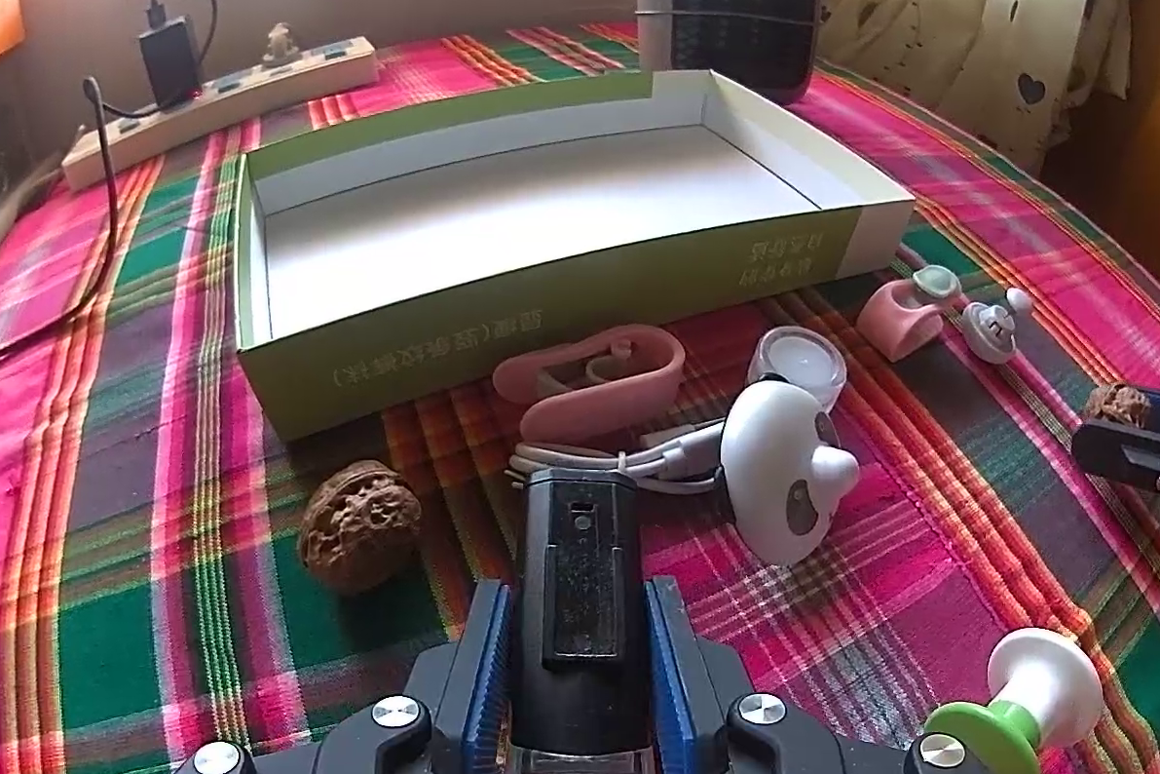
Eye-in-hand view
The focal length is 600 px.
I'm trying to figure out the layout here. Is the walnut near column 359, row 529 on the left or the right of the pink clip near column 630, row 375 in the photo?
Left
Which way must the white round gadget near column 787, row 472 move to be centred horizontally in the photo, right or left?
Left
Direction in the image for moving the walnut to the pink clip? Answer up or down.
Up
